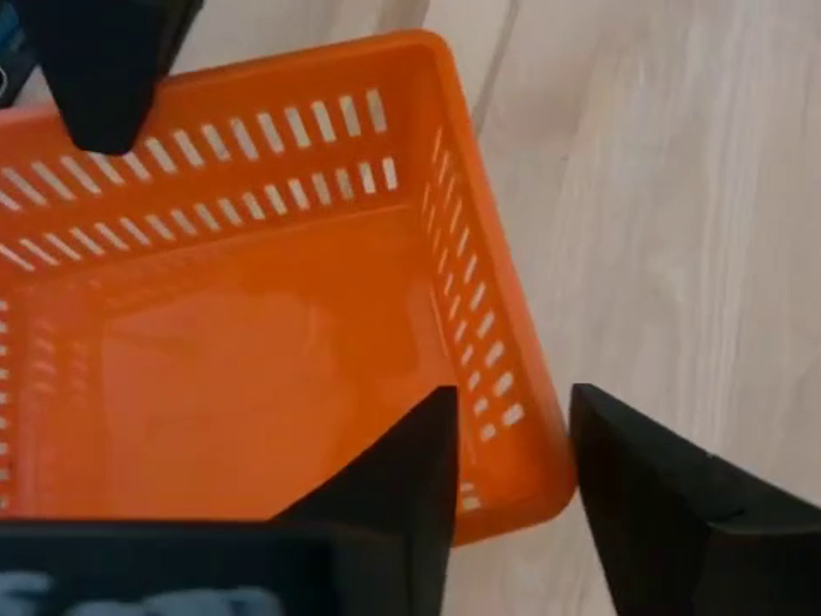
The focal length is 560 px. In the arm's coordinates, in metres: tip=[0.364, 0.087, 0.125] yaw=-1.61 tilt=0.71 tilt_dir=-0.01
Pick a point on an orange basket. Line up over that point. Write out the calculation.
Orange basket: pixel (200, 302)
Going straight down, the gripper lands at: (491, 464)
Offset right in the picture ≈ -0.094 m
Offset up in the picture ≈ 0.043 m
Picture right, in the arm's axes = (cos(yaw), sin(yaw)) = (cos(-1.61), sin(-1.61)) = (-0.039, -0.999)
Picture up, in the arm's axes = (-sin(yaw), cos(yaw)) = (0.999, -0.039)
Move = offset right × picture right + offset up × picture up = -0.094 × (-0.039, -0.999) + 0.043 × (0.999, -0.039) = (0.047, 0.092) m
Goal = tip + move = (0.364, 0.087) + (0.047, 0.092) = (0.411, 0.179) m
Length of the move = √(0.047² + 0.092²) = 0.103 m
Lined up already (within 0.02 m)? 0.103 ≥ 0.02, so no
